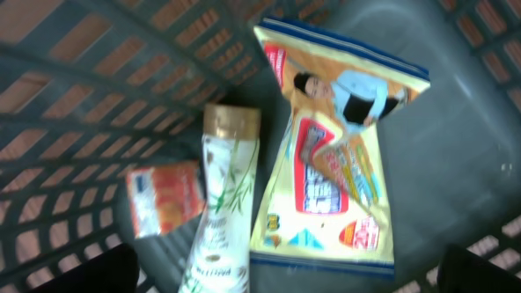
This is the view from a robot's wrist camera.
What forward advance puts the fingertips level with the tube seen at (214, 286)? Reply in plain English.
Moving straight along its axis, the tool tip reaches the level of the tube seen at (214, 286) after 11.0 cm.

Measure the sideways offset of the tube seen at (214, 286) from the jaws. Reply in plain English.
In the left-right direction, the tube seen at (214, 286) is displaced from the claw by 6.2 cm left.

